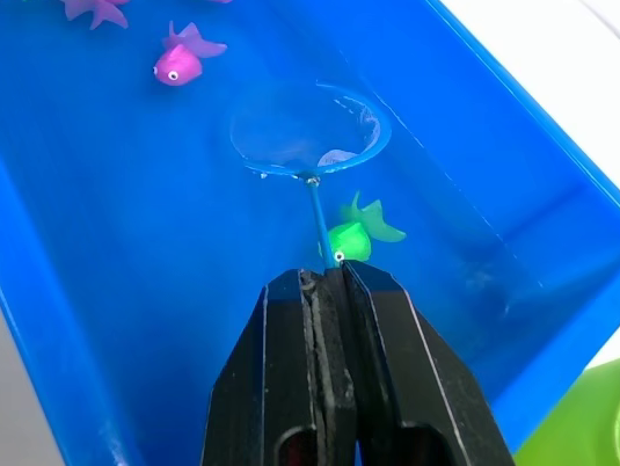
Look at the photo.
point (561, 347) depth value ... 13.6 cm
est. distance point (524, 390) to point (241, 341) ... 9.2 cm
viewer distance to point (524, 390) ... 12.4 cm
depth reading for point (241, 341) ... 6.8 cm
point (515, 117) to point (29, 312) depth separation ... 10.6 cm
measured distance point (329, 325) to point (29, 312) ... 6.0 cm
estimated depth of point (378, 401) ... 6.2 cm
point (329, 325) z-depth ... 7.3 cm
